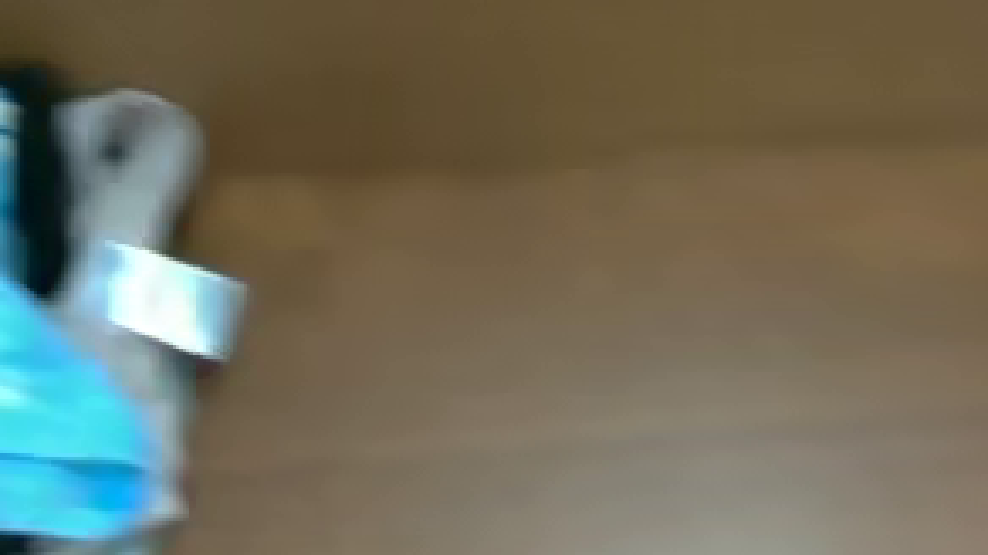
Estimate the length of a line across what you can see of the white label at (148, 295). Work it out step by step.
Real span ≈ 6.4 cm
Edge pixels: (96, 278), (234, 324)
Span in the image = sqrt((234 - 96)^2 + (324 - 278)^2) = 145 px
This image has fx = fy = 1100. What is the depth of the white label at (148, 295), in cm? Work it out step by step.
Depth = focal length * real span / span in the image = 1100 * 6.4 / 145 = 48.6 cm
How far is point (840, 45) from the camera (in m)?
0.515
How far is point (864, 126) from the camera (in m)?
0.581
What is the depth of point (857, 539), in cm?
50.6
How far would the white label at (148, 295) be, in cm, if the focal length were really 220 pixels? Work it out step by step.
Depth = focal length * real span / span in the image = 220 * 6.4 / 145 = 9.7 cm
